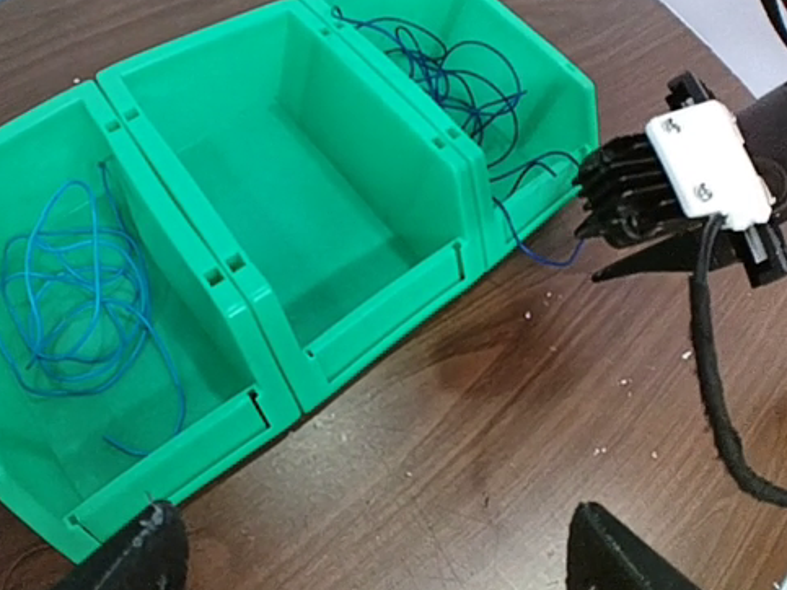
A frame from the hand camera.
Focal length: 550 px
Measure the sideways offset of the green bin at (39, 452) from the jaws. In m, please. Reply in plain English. About 0.150 metres to the left.
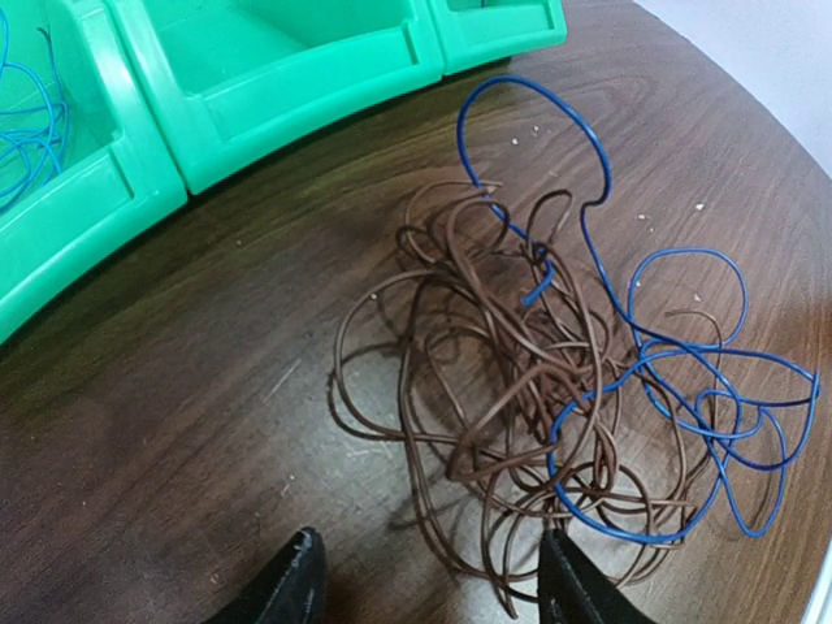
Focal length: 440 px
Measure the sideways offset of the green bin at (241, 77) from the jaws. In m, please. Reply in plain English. About 0.062 metres to the left.
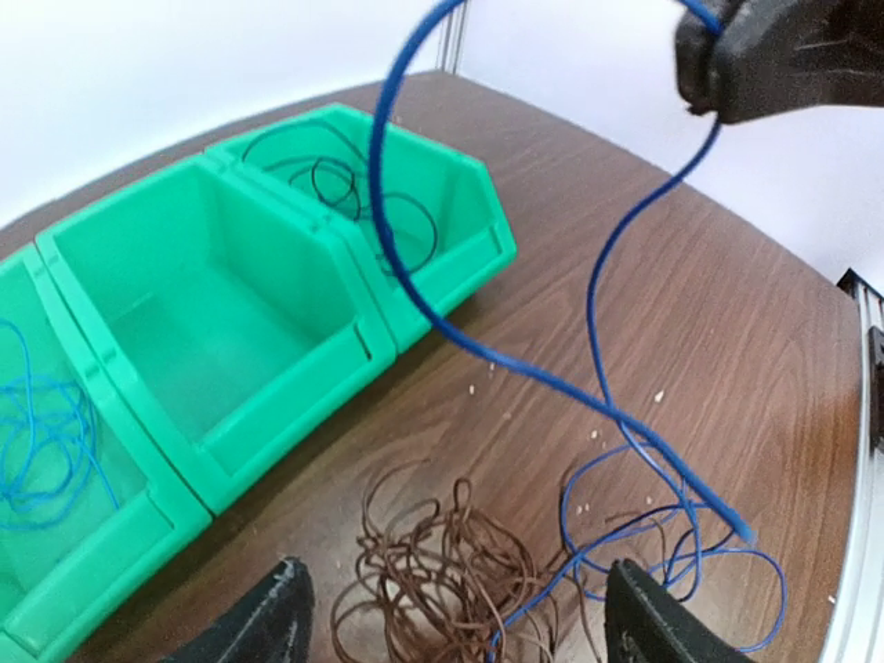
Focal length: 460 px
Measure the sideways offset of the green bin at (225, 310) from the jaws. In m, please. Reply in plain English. About 0.146 metres to the left.
